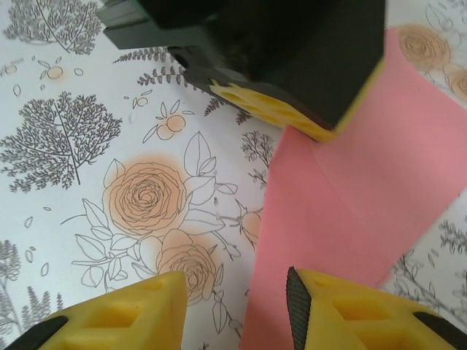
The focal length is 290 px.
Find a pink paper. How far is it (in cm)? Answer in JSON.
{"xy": [352, 200], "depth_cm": 14.4}
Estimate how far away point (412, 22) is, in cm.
19.5
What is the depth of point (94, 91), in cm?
16.4
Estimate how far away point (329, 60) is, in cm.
8.1
